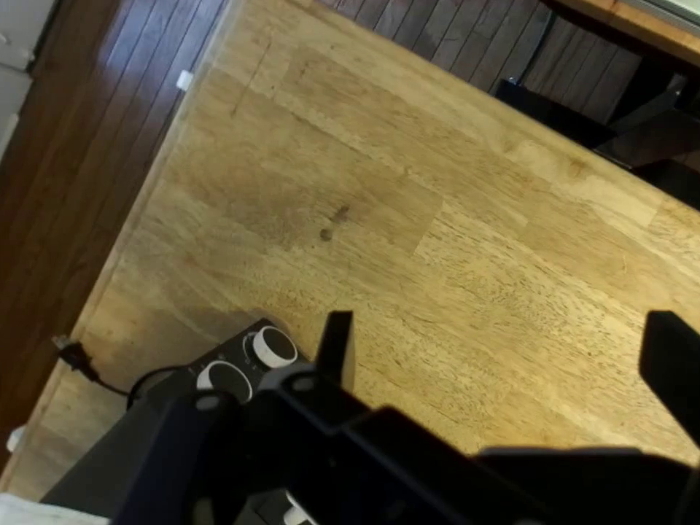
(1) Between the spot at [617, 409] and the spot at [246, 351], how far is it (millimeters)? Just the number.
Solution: 359
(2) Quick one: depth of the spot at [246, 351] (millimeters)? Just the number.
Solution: 474
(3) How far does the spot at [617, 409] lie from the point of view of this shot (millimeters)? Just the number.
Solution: 503
